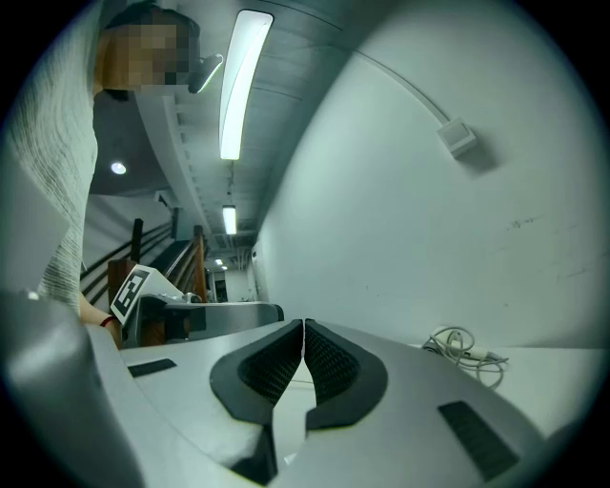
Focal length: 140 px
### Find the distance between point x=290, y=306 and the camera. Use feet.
approximately 5.1 feet

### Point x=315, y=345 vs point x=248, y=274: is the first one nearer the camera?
yes

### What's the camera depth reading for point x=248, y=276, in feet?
approximately 12.6 feet

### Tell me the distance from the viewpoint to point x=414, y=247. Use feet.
approximately 1.4 feet

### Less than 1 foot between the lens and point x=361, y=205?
no

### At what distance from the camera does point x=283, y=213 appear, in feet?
approximately 5.0 feet

